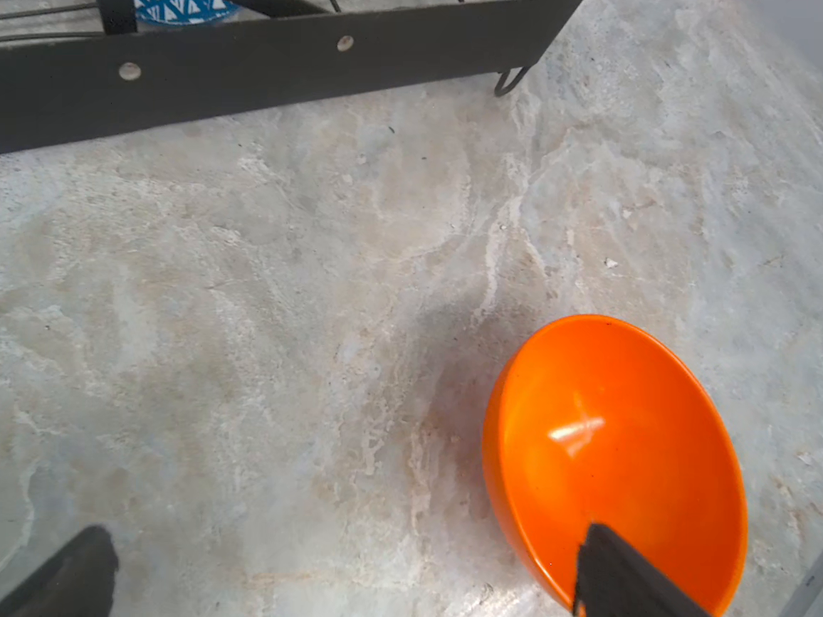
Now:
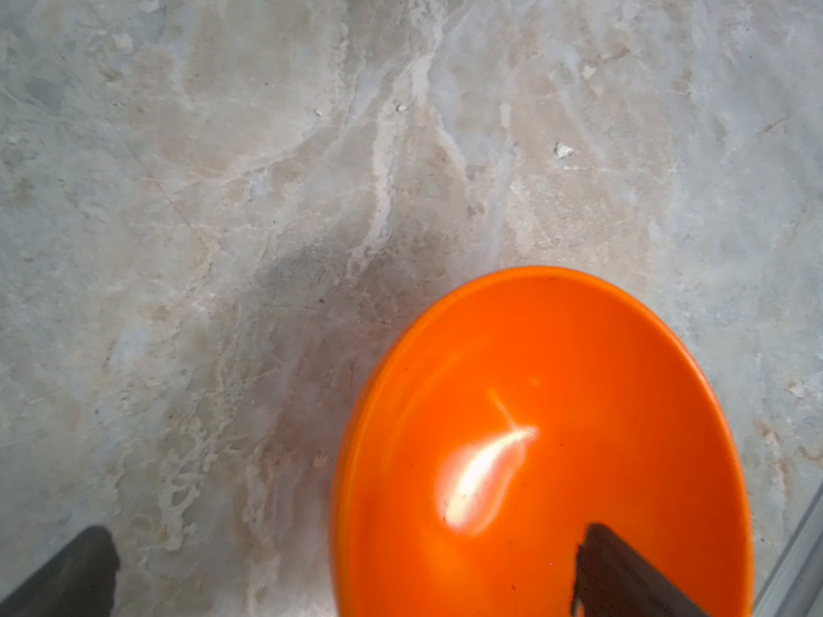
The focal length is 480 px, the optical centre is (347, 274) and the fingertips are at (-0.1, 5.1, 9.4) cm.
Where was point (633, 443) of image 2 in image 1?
[667, 441]
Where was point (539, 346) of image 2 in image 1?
[602, 367]
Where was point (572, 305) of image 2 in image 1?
[623, 342]
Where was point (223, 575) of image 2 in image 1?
[397, 497]
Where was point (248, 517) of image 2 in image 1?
[412, 465]
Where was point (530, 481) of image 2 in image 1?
[598, 454]
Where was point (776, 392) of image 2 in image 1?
[786, 456]
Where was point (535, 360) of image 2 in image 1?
[601, 375]
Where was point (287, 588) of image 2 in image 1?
[435, 515]
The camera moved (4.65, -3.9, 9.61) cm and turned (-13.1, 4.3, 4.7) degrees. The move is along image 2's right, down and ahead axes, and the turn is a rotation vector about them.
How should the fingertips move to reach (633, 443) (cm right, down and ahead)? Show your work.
In image 1: (667, 441)
Lens distortion: small
Corrected for the turn = (667, 441) rotated by (13.1, -4.3, -4.7) degrees = (612, 298)
Shift in y = 298 - 443 = -145 px
Pixels from centre = 298 - 274 = 24 px
Depth = (focal length * move down - pixels from centre * move ahead) / shift = (480 * (-3.9) - 24 * 9.61) / (-145) = (-1872 - 230.64) / (-145) = -2102.64 / (-145) = 14.5 cm
Right of the camera: about 8.7 cm
Down from the camera: about 4.8 cm
Offset = (right, down, depth) - fingertips = (8.7, 4.8, 14.5) - (-0.1, 5.1, 9.4) = (8.8, -0.3, 5.1) cm
Is that point where the fingertips would close? no
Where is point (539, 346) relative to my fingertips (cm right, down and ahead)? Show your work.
In image 1: (602, 367)
Lens distortion: small
Corrected for the turn = (602, 367) rotated by (13.1, -4.3, -4.7) degrees = (557, 236)
Shift in y = 236 - 346 = -110 px
Pixels from centre = 236 - 274 = -38 px
Depth = (focal length * move down - pixels from centre * move ahead) / shift = (480 * (-3.9) - (-38) * 9.61) / (-110) = (-1872 - (-365.18)) / (-110) = -1506.82 / (-110) = 13.7 cm
Right of the camera = (x - centre x) * depth / focal length = (539 - 347) * 13.7 / 480 = 5.5 cm
Down from the camera = (y - centre y) * depth / focal length = (346 - 274) * 13.7 / 480 = 2.1 cm
Offset = (right, down, depth) - fingertips = (5.5, 2.1, 13.7) - (-0.1, 5.1, 9.4) = (5.6, -3.0, 4.3) cm
Is that point where the fingertips would close? no
